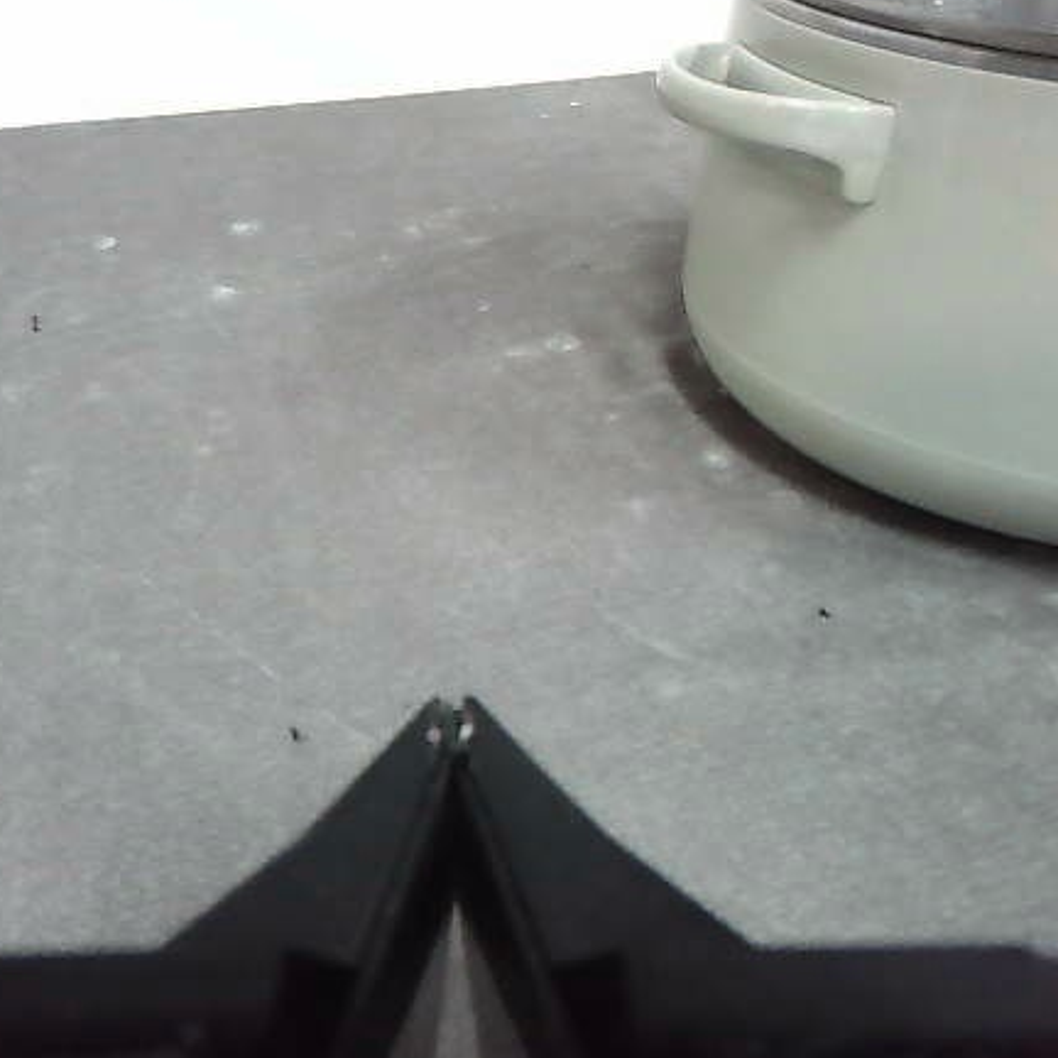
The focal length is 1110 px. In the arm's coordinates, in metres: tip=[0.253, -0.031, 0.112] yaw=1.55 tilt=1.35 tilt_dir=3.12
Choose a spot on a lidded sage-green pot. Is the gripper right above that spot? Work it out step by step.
Lidded sage-green pot: pixel (988, 290)
Where the gripper would land: below the picture
Offset right in the picture ≈ 0.132 m
Offset up in the picture ≈ 0.162 m
Picture right, in the arm's axes = (cos(yaw), sin(yaw)) = (cos(1.55), sin(1.55)) = (0.021, 1.000)
Picture up, in the arm's axes = (-sin(yaw), cos(yaw)) = (-1.000, 0.021)
Move = offset right × picture right + offset up × picture up = 0.132 × (0.021, 1.000) + 0.162 × (-1.000, 0.021) = (-0.159, 0.135) m
New position = tip + move = (0.253, -0.031) + (-0.159, 0.135) = (0.094, 0.104) m
Length of the move = √((-0.159)² + 0.135²) = 0.209 m
Lined up (within 0.02 m)? 0.209 ≥ 0.02, so no
